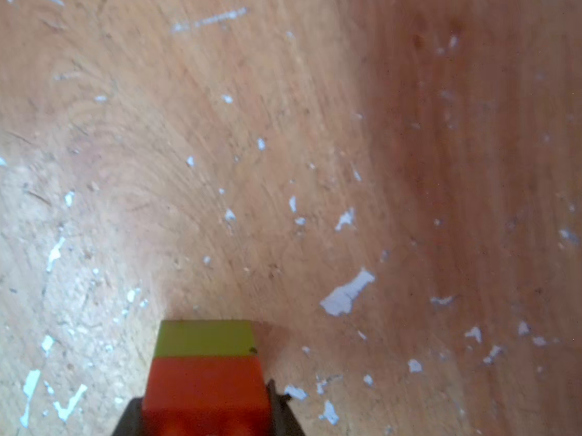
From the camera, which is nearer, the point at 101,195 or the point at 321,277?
the point at 101,195

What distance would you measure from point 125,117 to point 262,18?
1.80 inches

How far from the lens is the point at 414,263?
0.408 ft

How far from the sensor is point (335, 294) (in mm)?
120

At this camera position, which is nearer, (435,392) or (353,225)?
(353,225)

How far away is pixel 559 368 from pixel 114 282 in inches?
6.13

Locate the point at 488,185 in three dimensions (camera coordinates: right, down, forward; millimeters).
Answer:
(58, -9, 124)

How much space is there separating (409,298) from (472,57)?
0.227 feet

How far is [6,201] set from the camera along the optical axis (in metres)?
0.09

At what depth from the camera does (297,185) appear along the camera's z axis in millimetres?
109

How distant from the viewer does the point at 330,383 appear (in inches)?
5.03

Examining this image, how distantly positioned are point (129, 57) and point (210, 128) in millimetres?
29

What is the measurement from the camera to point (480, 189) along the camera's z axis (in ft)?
0.41

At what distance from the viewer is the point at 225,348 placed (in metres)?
0.10

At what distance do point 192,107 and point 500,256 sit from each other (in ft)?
0.35

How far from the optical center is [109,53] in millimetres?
87

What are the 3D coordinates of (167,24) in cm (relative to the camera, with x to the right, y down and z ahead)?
(-3.4, -4.9, 9.0)

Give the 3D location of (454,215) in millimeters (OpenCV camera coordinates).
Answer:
(48, -1, 124)

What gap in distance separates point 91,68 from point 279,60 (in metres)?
0.05

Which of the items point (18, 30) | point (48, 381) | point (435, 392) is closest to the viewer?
point (18, 30)

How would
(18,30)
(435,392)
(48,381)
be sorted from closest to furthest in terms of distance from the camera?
(18,30) → (48,381) → (435,392)

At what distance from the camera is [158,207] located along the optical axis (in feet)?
0.33
